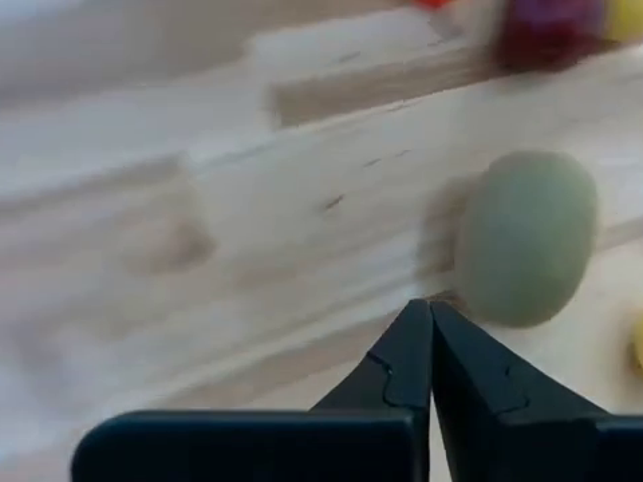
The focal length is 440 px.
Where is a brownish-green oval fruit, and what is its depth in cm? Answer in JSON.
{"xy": [525, 238], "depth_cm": 16.6}
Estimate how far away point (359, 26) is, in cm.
19.7
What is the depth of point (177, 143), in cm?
17.1
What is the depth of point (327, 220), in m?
0.182
